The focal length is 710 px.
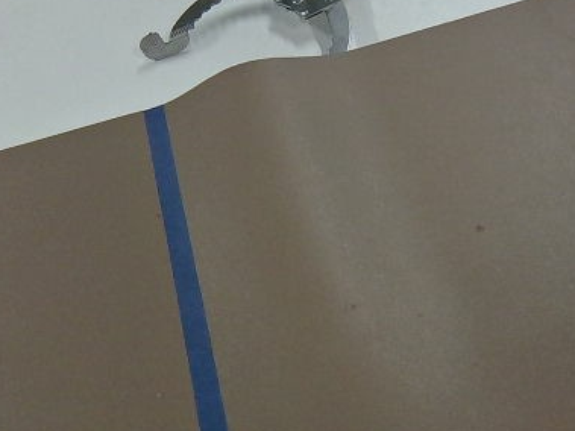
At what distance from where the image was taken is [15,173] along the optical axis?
1.121 ft

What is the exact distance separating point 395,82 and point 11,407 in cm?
21.4

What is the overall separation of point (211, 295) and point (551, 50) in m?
0.195

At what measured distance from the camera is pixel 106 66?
0.524m

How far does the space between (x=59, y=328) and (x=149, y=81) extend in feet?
0.842

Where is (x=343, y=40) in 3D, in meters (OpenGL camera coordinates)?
(0.039, 0.121, -0.482)

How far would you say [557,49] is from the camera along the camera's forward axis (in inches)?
12.87

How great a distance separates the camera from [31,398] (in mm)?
281

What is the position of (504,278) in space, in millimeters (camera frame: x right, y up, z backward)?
(85, -25, -271)

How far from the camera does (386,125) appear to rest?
1.050 feet

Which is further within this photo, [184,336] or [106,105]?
[106,105]

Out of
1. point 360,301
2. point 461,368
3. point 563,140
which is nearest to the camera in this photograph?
point 461,368

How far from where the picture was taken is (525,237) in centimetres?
27.9

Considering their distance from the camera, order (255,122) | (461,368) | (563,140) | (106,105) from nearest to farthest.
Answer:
(461,368) < (563,140) < (255,122) < (106,105)

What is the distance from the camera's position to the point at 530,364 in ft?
0.827

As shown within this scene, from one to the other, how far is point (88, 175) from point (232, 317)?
10.5 centimetres

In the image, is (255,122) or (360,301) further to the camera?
(255,122)

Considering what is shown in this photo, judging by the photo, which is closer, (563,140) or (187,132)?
(563,140)

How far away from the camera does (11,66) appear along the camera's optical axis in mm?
540

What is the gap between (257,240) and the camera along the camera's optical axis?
11.80 inches

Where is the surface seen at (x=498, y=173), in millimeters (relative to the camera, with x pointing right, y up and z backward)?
(91, 18, -297)

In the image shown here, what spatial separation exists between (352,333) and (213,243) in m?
0.073

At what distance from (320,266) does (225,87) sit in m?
0.109
